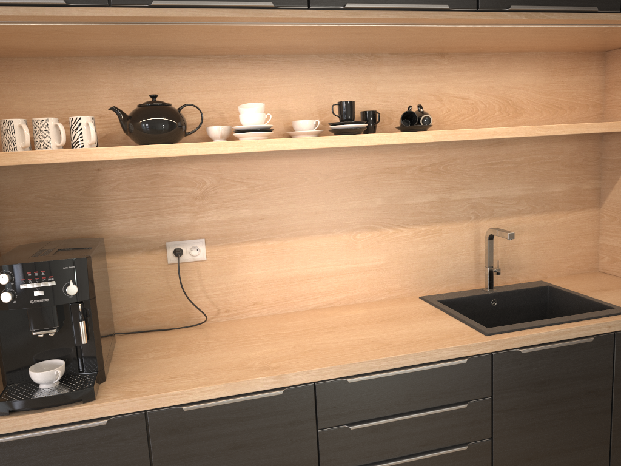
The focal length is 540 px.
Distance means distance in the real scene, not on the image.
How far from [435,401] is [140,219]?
1.24 meters

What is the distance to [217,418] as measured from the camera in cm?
159

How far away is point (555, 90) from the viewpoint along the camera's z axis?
2408 millimetres

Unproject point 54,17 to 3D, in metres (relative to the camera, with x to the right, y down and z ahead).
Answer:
(-0.64, -0.54, 1.35)

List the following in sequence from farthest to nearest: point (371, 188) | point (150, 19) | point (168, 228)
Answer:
point (371, 188) > point (168, 228) > point (150, 19)

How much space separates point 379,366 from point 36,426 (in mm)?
999

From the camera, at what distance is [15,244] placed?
192 centimetres

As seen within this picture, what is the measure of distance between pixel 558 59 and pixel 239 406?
200cm

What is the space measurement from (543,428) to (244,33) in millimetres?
1685

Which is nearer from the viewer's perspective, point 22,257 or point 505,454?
point 22,257

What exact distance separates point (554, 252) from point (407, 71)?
3.64ft

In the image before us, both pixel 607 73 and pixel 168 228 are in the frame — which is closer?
pixel 168 228

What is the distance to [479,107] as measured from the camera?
2.32 meters

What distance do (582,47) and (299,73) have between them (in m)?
1.23

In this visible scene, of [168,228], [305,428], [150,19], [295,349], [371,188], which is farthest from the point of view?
[371,188]

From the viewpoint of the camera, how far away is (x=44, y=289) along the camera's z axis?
4.97ft

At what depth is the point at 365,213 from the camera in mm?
2253

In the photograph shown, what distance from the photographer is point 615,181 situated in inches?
96.8

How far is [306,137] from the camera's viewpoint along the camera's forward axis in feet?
6.17

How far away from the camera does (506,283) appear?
248 centimetres

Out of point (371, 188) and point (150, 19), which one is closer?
point (150, 19)

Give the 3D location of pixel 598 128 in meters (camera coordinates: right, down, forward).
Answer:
(1.17, -0.42, 2.19)

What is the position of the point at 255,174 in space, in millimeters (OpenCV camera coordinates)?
(-218, -230, 2109)
